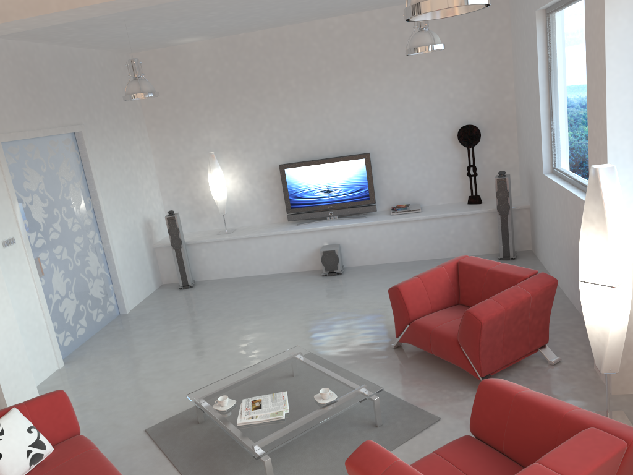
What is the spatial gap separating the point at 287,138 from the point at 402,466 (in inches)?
248

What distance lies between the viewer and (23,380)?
521 centimetres

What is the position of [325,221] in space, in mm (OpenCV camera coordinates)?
(135, -246, 8237)

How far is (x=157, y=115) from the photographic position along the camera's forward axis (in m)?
8.51

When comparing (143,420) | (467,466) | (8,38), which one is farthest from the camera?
(8,38)

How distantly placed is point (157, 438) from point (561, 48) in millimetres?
5303

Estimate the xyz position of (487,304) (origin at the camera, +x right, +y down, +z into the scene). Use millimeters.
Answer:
(1338, 525, 4293)

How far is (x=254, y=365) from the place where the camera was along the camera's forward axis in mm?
4734

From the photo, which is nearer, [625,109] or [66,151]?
[625,109]

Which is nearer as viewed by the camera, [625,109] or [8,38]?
[625,109]

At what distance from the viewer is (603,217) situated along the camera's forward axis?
330 centimetres

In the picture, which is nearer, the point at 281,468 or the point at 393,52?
the point at 281,468

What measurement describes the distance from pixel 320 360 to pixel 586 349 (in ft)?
7.57

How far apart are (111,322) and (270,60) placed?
429cm

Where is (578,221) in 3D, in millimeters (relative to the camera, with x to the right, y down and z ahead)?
(2472, -155, 5176)

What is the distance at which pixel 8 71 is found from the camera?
5.72 meters

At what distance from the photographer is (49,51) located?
6.42 metres

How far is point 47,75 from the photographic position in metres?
6.35

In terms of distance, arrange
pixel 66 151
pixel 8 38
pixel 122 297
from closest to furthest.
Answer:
1. pixel 8 38
2. pixel 66 151
3. pixel 122 297

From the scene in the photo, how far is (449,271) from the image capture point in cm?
523

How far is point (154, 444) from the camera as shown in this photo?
4319 mm

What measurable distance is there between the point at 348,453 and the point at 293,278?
13.8 feet

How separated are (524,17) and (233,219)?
4.98 m
